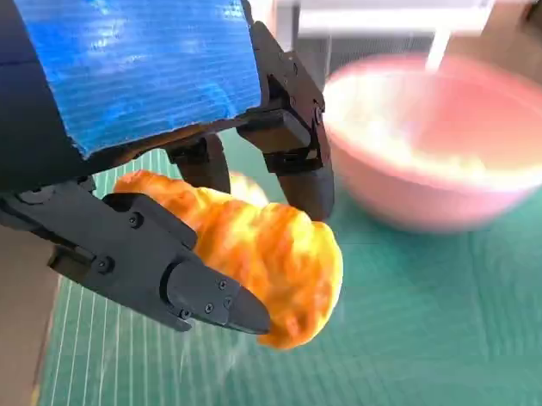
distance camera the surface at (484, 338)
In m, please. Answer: 0.248
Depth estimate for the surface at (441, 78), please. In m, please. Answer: 0.350
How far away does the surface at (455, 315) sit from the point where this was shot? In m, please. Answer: 0.262
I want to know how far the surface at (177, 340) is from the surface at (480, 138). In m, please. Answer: 0.336
